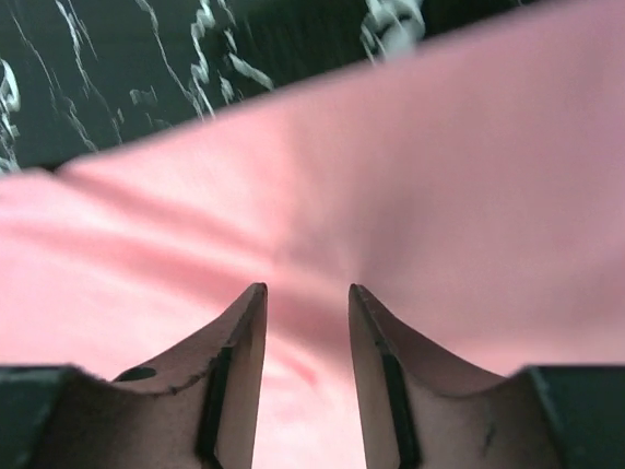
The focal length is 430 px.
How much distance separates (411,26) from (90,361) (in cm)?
26.4

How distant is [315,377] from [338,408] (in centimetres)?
1.7

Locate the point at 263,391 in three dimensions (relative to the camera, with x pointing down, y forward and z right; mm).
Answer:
(74, 201, -23)

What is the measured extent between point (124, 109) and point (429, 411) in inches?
6.71

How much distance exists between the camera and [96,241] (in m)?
0.211

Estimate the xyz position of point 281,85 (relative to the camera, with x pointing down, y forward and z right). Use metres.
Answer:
(-0.049, 0.141, -0.010)

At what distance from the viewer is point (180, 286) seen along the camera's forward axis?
197 millimetres

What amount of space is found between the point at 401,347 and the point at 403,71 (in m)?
0.078

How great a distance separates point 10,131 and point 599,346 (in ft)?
0.881

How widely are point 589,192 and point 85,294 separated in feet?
0.782

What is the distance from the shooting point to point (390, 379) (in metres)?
0.077

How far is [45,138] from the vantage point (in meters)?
0.204

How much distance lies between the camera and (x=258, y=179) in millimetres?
160

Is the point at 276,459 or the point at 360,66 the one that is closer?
the point at 360,66

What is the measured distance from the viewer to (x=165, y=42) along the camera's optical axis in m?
0.154

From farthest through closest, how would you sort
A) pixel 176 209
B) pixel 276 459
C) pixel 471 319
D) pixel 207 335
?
pixel 276 459 > pixel 176 209 > pixel 471 319 > pixel 207 335

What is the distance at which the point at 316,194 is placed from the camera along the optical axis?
0.151 m

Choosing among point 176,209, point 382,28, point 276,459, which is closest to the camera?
point 382,28

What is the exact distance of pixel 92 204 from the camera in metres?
0.205

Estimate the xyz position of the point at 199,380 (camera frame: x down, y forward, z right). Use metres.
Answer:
(0.024, 0.069, -0.018)

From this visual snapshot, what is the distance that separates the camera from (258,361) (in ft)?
0.415

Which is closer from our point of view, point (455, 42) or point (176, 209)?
point (455, 42)

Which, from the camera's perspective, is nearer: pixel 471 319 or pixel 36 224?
pixel 471 319
